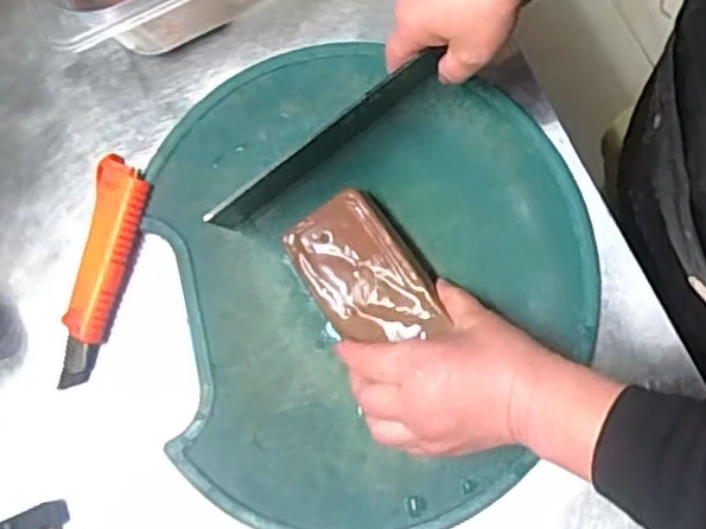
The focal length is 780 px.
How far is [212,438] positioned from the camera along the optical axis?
53.6 cm

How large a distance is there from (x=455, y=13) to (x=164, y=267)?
0.978 feet

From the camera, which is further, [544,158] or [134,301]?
[134,301]

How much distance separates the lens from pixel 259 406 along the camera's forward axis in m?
0.535

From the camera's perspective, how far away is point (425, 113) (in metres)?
0.546

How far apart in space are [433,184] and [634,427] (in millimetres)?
222

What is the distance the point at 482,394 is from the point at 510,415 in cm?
1.9

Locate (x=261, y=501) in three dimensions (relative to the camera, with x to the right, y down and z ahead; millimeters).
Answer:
(-56, 150, 527)

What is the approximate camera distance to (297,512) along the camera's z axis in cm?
52.3

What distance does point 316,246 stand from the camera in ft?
1.691

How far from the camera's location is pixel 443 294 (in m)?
0.501

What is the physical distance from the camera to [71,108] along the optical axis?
0.602m

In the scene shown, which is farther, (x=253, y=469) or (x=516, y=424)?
(x=253, y=469)

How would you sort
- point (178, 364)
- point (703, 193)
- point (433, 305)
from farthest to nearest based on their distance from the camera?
point (178, 364), point (433, 305), point (703, 193)

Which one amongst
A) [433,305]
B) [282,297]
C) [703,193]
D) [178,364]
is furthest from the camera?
[178,364]

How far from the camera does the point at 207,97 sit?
1.894 ft

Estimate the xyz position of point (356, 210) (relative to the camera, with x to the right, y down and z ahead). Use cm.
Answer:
(0.3, -3.6, 51.1)

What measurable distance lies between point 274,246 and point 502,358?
0.195m

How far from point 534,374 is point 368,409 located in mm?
104

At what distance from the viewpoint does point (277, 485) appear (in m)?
0.527

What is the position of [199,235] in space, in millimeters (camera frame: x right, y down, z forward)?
(-104, -21, 560)

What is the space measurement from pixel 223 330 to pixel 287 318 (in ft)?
0.143

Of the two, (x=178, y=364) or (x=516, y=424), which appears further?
(x=178, y=364)
